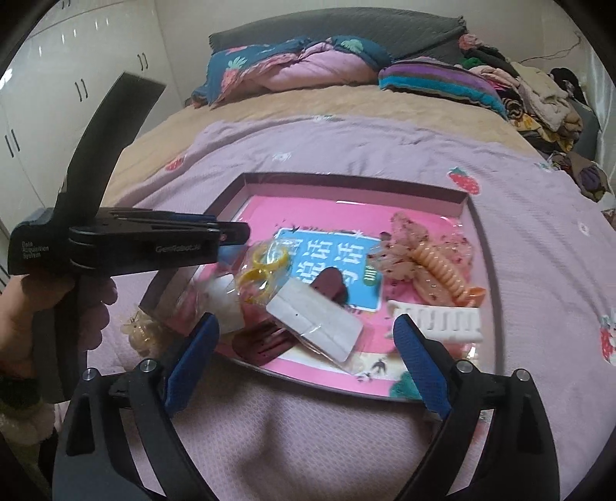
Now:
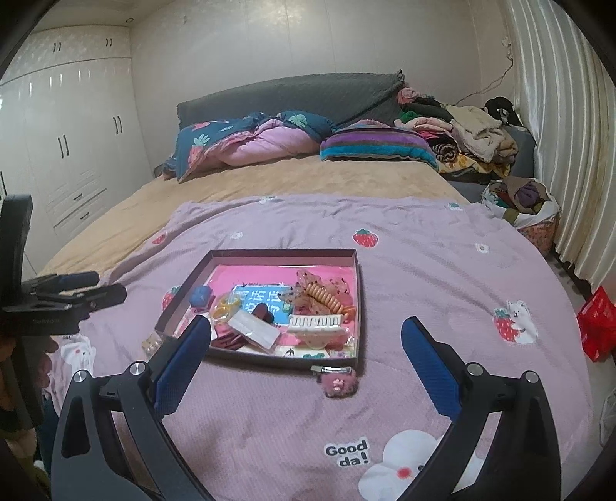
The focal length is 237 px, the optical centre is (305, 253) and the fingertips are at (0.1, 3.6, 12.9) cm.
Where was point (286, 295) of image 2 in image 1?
[377, 257]
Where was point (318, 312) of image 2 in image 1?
[436, 297]
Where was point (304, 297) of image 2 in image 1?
[407, 264]
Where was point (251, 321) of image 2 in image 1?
[312, 303]
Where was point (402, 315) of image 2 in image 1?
[532, 309]
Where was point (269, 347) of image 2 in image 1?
[344, 357]
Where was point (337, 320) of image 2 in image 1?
[476, 319]
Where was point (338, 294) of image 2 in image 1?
[459, 265]
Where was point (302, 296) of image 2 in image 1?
[404, 263]
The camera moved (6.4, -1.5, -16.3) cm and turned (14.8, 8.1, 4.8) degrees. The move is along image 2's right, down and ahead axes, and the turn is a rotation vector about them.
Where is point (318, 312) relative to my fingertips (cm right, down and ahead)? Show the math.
Same point in image 1: (436, 297)
Lens distortion: too large to triangulate
Depth ≈ 32.3 cm
Right of the camera ≈ 1.8 cm
Down from the camera ≈ 8.2 cm
From the fingertips = (right, down, depth) - fingertips = (1.8, 8.2, 32.3) - (0.1, 3.6, 12.9) = (1.7, 4.6, 19.4) cm
Between the fingers? no
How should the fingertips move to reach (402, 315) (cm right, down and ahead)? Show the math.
Same point in image 1: (532, 309)
Lens distortion: too large to triangulate
Depth ≈ 32.6 cm
Right of the camera ≈ 14.4 cm
Down from the camera ≈ 9.3 cm
From the fingertips = (right, down, depth) - fingertips = (14.4, 9.3, 32.6) - (0.1, 3.6, 12.9) = (14.3, 5.7, 19.7) cm
Between the fingers? no
